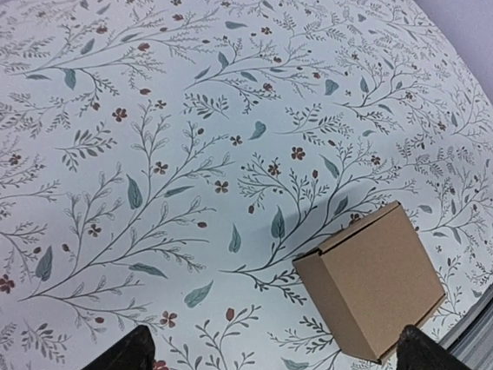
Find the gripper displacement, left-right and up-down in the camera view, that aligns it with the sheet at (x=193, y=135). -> 85 mm left and 19 mm up to line up with the sheet.
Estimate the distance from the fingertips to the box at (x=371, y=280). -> Looks like 157 mm.
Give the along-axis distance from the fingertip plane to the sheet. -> I'd say 228 mm.
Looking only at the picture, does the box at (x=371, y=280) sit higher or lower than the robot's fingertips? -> The box at (x=371, y=280) is higher in the picture.
